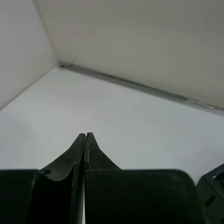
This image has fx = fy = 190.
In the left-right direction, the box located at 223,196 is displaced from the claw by 0.208 meters right.
